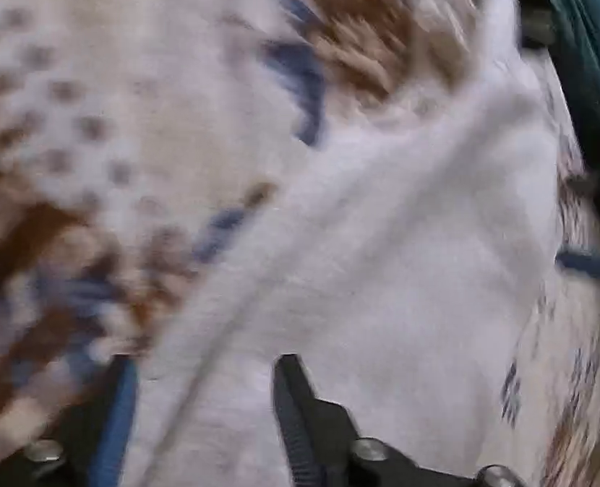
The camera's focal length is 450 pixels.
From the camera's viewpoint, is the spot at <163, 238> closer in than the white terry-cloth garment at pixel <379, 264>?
Yes.
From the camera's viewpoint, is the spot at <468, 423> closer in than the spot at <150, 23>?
No.
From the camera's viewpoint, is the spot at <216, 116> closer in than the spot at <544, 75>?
Yes.
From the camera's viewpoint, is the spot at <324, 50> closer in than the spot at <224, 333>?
No.
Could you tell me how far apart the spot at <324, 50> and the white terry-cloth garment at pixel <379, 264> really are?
About 11.6 cm.
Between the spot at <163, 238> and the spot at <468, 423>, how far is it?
Somewhere around 24.0 cm.
